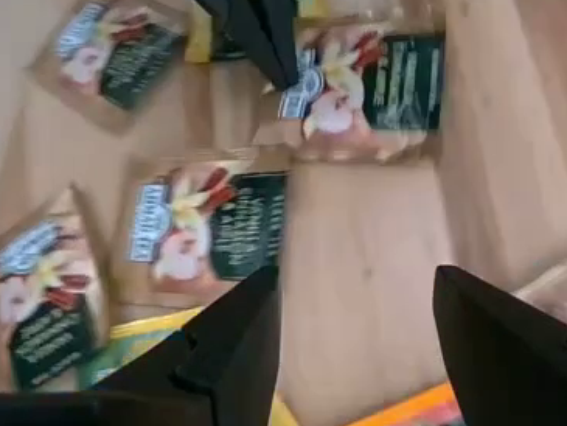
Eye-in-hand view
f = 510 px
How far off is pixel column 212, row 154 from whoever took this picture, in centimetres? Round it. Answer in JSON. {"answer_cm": 21}
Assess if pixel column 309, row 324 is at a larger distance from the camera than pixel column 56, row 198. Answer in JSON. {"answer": false}
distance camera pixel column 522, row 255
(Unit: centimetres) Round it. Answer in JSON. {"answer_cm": 16}
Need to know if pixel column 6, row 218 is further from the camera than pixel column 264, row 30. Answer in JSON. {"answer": true}
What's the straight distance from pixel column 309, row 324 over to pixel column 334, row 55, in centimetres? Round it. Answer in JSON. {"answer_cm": 11}
